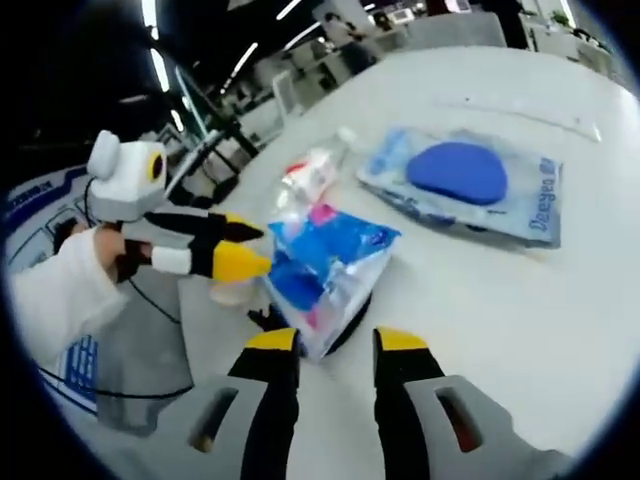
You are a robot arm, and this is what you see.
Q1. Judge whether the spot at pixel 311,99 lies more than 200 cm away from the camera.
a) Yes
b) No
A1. a

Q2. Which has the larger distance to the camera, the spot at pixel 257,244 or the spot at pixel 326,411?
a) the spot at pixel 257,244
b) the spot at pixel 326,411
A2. a

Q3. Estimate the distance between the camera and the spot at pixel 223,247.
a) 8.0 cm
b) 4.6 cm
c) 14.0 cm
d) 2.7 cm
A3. c

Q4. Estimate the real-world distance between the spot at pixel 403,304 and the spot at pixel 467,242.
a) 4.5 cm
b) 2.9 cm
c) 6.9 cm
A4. c

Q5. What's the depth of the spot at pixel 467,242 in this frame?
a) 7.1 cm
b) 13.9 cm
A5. b

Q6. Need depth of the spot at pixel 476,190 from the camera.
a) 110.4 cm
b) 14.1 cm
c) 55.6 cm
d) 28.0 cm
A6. b

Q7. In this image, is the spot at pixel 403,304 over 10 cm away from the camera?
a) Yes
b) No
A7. a

